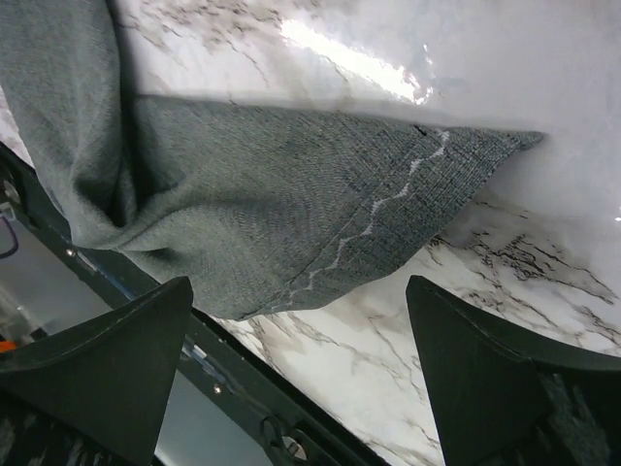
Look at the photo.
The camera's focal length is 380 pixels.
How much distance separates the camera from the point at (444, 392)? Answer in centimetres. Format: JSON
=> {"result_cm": 10.8}
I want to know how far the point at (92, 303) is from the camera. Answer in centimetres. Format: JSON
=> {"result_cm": 49.8}
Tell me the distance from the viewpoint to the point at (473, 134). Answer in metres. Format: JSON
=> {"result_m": 0.122}
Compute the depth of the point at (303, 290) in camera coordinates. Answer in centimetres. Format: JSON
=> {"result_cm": 17.2}
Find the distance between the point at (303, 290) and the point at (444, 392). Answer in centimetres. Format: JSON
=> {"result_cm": 7.9}
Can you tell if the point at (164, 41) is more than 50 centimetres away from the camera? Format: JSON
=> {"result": false}
